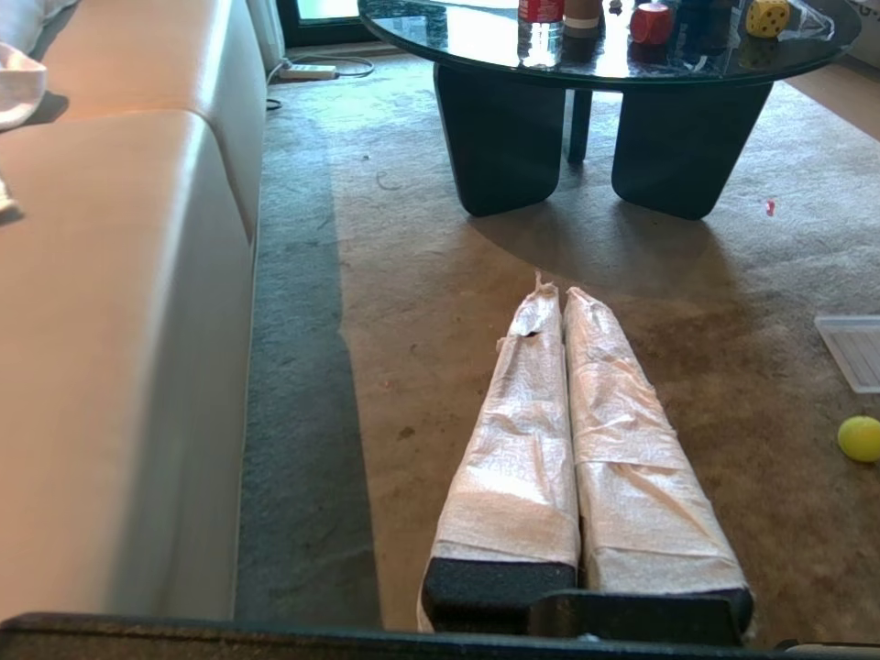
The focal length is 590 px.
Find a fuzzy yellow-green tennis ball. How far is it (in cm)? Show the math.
Pixel: (863, 438)
Edges: (863, 416), (863, 461)
Size in pixels = 461 - 416 = 45 px
Physical size: about 6.6 cm
Distance = focal length * physical size / size in pixels = 590 * 6.6 / 45 = 86.5 cm
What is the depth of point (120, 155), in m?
0.656
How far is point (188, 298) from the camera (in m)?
0.549
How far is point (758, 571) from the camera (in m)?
0.762
